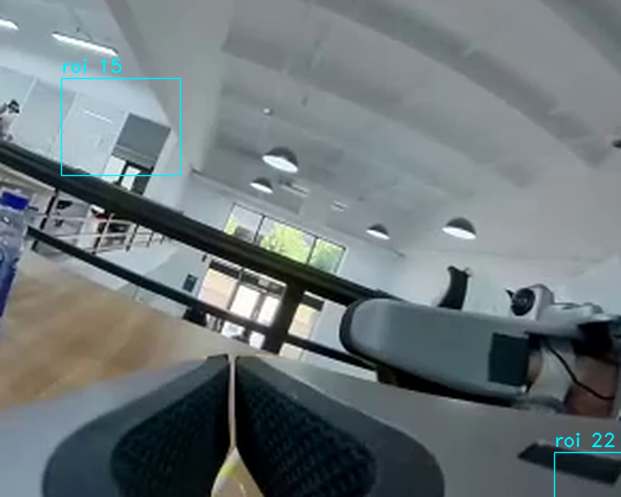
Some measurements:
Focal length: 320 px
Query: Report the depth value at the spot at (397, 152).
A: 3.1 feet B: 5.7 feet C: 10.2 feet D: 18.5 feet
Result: D: 18.5 feet
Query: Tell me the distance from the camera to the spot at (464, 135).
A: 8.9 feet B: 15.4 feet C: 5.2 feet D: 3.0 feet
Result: B: 15.4 feet
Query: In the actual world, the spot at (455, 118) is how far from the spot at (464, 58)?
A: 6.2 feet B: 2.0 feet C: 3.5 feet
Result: C: 3.5 feet
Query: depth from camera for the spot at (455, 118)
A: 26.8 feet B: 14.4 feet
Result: B: 14.4 feet
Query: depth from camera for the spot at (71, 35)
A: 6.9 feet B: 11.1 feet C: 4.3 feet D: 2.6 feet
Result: B: 11.1 feet
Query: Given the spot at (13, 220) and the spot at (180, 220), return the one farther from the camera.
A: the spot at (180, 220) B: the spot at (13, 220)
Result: A: the spot at (180, 220)
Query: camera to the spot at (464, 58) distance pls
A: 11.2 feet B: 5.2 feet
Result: A: 11.2 feet
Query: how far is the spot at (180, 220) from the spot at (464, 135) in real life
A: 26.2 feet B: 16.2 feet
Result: B: 16.2 feet
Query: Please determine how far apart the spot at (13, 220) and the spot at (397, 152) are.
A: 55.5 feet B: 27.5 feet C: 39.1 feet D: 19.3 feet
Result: D: 19.3 feet
